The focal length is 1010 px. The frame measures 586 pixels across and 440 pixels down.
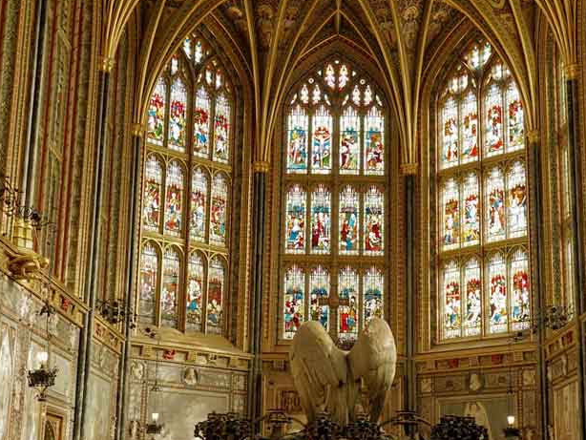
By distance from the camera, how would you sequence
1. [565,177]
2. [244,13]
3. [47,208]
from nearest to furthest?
[47,208]
[565,177]
[244,13]

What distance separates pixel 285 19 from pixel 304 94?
9.35ft

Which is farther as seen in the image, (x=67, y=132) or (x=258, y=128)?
(x=258, y=128)

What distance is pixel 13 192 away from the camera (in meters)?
19.8

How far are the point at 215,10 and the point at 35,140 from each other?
564 inches

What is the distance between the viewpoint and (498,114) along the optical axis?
110ft

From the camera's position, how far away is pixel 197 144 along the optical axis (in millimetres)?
34369

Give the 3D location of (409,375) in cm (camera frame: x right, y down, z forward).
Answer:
(380, 506, 3270)

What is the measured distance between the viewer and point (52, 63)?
24228 mm

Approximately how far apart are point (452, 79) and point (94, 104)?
13.4 meters

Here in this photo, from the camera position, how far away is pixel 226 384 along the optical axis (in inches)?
1278

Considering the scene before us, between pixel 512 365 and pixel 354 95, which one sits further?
pixel 354 95

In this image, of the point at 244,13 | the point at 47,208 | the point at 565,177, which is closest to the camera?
the point at 47,208

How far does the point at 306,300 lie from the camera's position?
113 ft

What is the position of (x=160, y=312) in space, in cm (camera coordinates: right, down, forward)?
(-419, 294, 3231)

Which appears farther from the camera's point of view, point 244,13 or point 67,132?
point 244,13

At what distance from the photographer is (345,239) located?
115 feet

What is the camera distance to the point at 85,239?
26.6 metres

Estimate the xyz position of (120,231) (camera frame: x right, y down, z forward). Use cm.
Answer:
(-516, 35, 3062)

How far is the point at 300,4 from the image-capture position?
114ft

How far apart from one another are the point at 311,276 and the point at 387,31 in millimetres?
8888

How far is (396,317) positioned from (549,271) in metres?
6.03

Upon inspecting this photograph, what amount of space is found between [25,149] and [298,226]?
1524 cm
